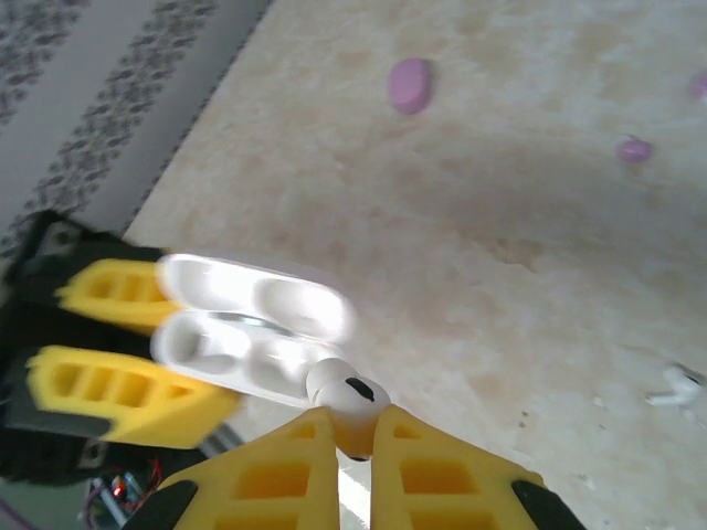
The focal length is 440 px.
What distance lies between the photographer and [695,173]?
0.327 metres

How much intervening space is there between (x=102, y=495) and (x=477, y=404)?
43.6cm

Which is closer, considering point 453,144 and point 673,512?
point 673,512

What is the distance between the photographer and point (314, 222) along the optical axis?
1.572 ft

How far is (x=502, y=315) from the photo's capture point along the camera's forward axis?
0.356m

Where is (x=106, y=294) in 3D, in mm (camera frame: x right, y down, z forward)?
(-88, 9, 153)

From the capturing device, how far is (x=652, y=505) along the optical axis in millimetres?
274

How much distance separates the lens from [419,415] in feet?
1.177

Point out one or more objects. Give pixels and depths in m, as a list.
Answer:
- white earbud (348,401): 0.088 m

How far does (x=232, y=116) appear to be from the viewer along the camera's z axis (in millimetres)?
615

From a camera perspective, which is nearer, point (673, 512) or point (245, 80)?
point (673, 512)

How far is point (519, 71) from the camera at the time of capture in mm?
426

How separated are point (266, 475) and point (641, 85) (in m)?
0.439

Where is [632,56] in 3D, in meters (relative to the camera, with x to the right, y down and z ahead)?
(0.246, -0.188, 0.379)

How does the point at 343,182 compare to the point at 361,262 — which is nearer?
the point at 361,262

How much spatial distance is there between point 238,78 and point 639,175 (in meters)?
0.540

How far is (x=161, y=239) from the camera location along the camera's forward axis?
59.4 cm

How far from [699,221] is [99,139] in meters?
0.712
